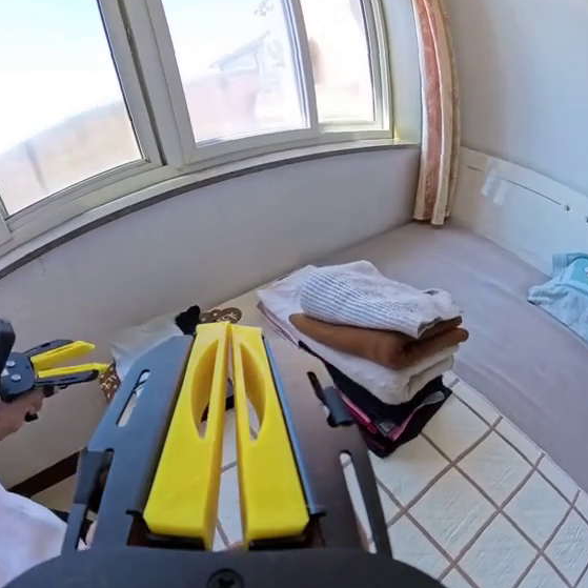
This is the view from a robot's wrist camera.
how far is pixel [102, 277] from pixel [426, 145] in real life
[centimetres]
236.5 centimetres
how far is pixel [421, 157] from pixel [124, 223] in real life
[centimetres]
225.6 centimetres
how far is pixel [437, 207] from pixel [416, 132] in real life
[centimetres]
67.0 centimetres
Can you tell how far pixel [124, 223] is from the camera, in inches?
37.7 inches
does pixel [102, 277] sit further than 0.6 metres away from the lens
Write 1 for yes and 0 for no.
1
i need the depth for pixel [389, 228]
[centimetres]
226.5 centimetres
